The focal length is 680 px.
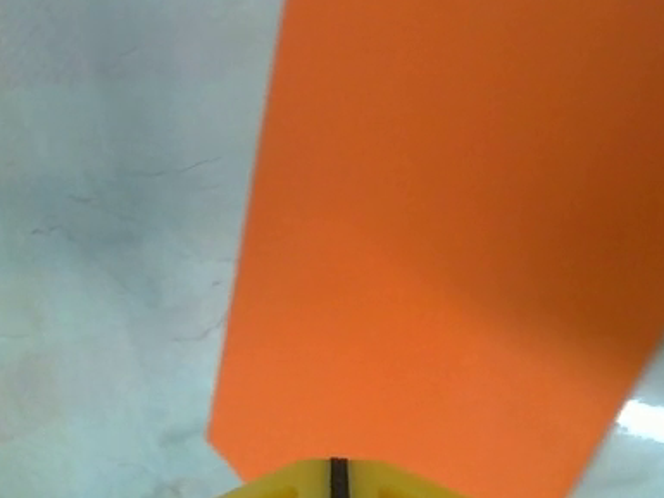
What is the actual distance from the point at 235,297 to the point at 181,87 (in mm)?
56

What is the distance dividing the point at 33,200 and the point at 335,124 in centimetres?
16.3

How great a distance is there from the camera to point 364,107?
5.28 inches

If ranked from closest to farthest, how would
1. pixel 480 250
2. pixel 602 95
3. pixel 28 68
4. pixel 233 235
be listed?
pixel 602 95 → pixel 480 250 → pixel 233 235 → pixel 28 68

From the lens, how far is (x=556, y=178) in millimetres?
110

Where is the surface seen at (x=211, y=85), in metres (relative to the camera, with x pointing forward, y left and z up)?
(0.166, 0.030, 0.040)

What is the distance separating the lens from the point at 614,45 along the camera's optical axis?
0.10 meters

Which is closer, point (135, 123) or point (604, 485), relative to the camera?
point (604, 485)

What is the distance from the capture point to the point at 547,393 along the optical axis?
4.75 inches

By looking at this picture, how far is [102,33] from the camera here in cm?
19.5

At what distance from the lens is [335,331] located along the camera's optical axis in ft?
0.51

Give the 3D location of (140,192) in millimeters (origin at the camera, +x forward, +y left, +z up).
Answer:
(201, 57, 17)

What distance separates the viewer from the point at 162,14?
0.17 m

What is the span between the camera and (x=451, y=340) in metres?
0.13

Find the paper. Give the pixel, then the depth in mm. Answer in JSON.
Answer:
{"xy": [528, 136], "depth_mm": 112}

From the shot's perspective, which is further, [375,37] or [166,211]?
[166,211]

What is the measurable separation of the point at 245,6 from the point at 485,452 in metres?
0.11

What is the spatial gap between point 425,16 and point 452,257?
0.145 ft
